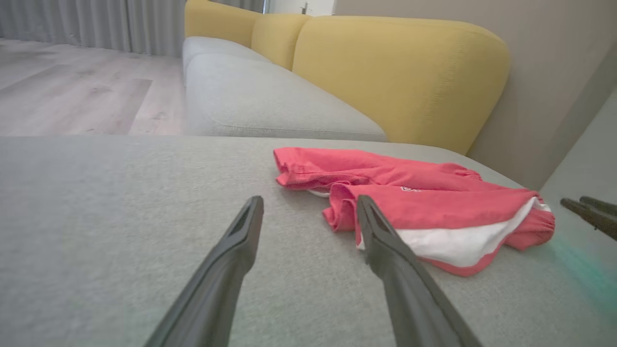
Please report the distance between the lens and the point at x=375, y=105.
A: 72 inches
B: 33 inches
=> B: 33 inches
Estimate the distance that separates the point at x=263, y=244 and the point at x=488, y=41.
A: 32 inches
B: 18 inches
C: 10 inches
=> A: 32 inches
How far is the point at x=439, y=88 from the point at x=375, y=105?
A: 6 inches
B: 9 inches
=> B: 9 inches
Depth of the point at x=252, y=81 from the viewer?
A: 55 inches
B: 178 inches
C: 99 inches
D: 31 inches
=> D: 31 inches
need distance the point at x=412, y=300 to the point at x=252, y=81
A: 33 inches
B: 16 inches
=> A: 33 inches
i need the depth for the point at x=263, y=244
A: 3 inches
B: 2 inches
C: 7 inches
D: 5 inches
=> C: 7 inches
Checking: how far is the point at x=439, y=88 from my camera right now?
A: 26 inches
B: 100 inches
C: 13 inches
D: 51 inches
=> A: 26 inches
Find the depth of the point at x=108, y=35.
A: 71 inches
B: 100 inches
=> B: 100 inches
